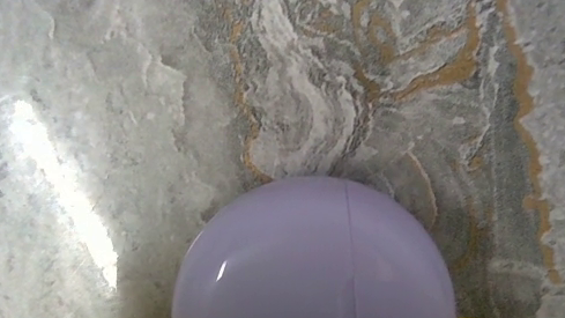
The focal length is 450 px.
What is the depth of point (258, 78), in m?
0.086
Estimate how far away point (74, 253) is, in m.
0.091
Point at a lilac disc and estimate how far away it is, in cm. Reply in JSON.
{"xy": [313, 313], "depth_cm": 7.2}
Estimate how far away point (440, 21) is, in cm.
8.4
